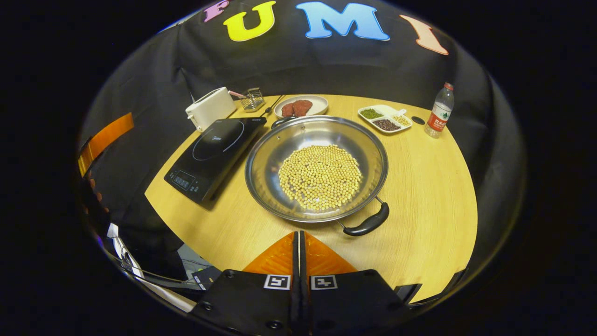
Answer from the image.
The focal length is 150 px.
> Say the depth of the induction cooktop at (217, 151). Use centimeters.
35.6 cm.
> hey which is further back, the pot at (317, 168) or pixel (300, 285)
The pot at (317, 168).
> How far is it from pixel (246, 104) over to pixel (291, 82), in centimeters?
24.0 cm.
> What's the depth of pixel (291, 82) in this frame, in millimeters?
585 mm.
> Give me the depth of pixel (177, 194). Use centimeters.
35.6 cm.
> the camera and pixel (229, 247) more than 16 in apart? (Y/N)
N.
